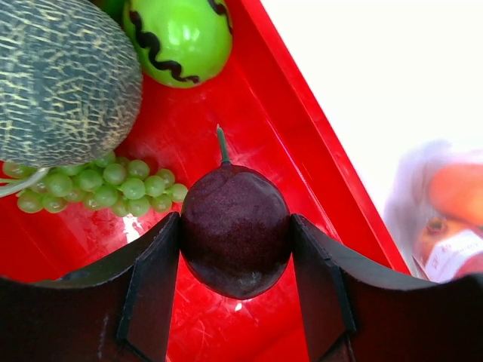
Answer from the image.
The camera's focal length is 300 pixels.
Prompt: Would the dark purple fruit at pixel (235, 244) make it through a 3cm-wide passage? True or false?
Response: false

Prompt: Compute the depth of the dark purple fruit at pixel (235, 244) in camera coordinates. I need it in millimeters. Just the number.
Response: 127

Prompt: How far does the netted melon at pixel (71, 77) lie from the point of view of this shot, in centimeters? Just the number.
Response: 15.7

